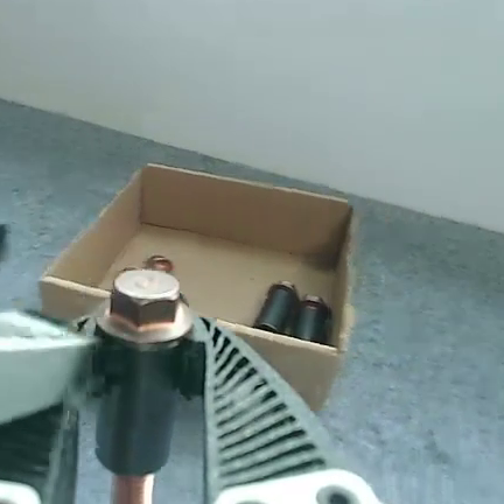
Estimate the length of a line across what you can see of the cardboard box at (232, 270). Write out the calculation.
True size ≈ 16.7 cm
Edges: (94, 222), (354, 313)
Apparent size = √((354 - 94)² + (313 - 222)²) = 275 px
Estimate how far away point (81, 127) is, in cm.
59.3
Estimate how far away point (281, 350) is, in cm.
24.3
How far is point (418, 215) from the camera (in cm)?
45.2
